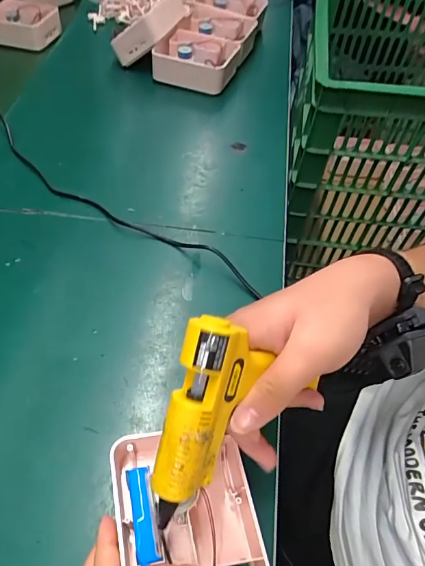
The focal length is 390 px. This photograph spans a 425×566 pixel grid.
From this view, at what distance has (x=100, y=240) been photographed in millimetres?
482

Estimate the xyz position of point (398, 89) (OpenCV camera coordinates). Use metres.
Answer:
(0.236, -0.241, 0.615)

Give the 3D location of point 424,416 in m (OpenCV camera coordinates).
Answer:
(0.211, 0.140, 0.405)

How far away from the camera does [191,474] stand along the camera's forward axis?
8.66 inches

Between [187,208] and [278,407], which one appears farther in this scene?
[187,208]

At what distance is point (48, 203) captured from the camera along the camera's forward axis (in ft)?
1.68

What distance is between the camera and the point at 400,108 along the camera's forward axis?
2.068ft

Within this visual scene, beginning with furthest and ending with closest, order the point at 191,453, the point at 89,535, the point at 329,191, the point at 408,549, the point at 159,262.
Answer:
the point at 329,191 → the point at 159,262 → the point at 408,549 → the point at 89,535 → the point at 191,453

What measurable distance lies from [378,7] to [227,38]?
14.73 inches

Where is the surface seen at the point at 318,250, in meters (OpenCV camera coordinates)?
(0.200, -0.050, 0.829)

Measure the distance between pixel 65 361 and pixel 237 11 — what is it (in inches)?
30.59

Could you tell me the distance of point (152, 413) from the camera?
1.113 feet

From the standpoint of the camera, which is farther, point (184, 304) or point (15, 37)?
point (15, 37)

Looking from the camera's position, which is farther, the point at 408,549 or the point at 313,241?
the point at 313,241

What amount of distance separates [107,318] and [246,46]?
60.3 cm

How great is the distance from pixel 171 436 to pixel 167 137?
585mm

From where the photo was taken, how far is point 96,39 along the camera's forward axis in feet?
2.71

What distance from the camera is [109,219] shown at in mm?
503

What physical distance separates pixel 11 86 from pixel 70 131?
0.28m

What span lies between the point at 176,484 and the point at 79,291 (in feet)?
0.89

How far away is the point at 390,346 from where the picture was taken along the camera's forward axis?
0.29m

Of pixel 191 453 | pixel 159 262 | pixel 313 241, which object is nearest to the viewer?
pixel 191 453

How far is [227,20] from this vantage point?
2.674 feet
